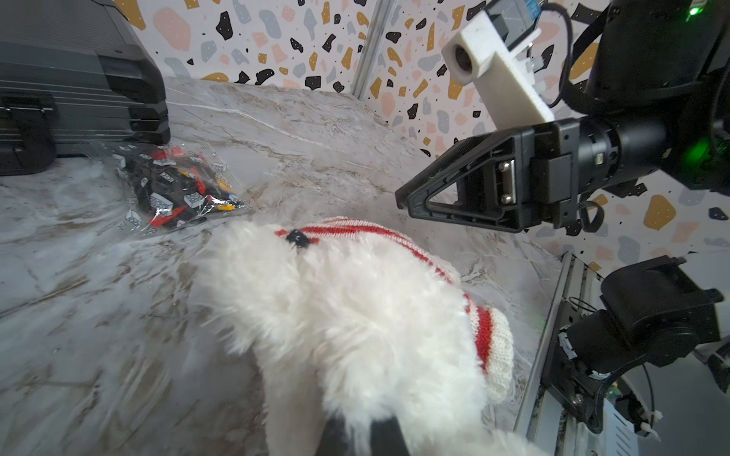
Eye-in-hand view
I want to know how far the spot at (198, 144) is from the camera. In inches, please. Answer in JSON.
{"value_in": 14.4}

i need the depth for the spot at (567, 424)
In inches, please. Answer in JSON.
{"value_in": 11.3}

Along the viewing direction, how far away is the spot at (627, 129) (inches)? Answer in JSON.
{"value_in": 7.2}

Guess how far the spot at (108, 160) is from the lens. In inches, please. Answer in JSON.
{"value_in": 10.3}

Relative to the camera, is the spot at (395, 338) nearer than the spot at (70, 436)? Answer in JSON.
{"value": true}

